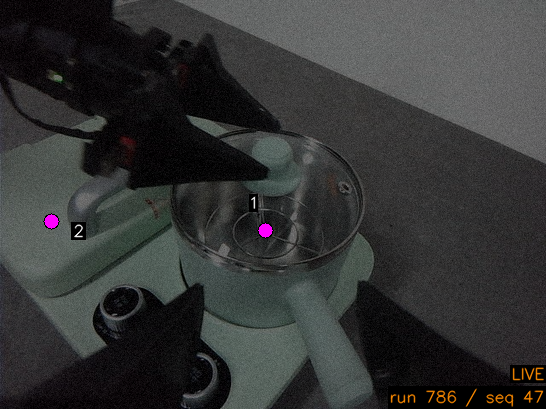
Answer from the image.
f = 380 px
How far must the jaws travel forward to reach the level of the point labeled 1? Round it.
22 cm.
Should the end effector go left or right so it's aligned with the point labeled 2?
Left.
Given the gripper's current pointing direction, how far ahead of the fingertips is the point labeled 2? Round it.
21 cm.
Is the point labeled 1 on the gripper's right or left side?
Left.
